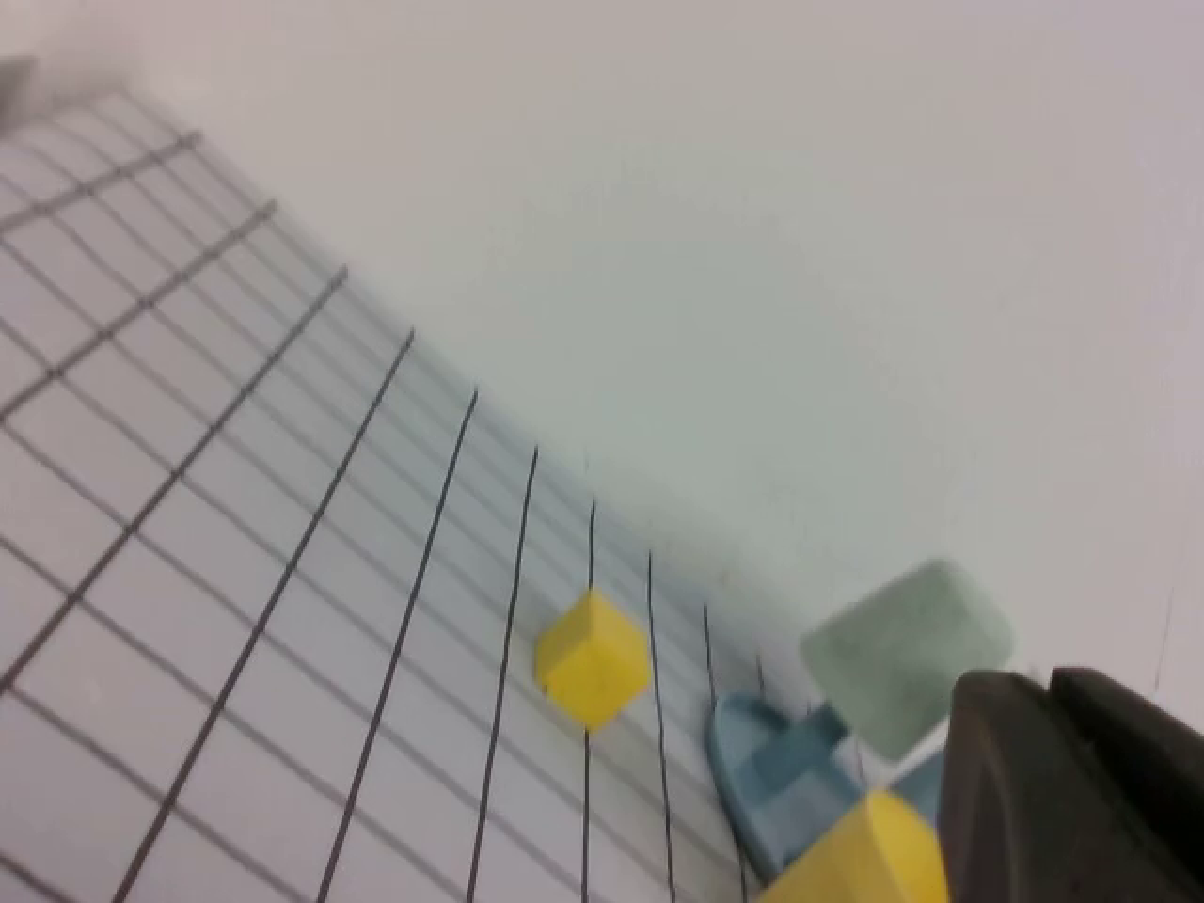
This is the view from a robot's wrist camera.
the yellow block distance to camera	18.2 in
breadth of the yellow block	1.9 in
